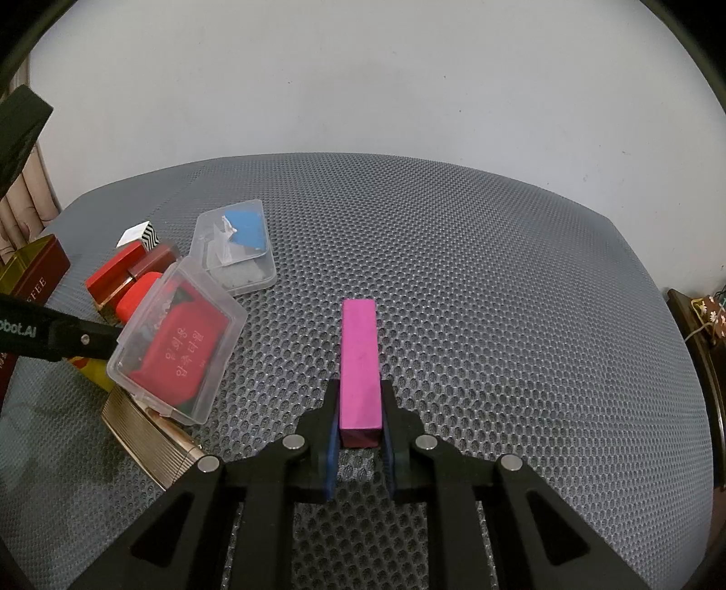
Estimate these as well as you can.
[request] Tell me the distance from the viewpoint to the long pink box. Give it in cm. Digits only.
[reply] 11.8
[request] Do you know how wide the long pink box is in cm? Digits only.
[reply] 1.7
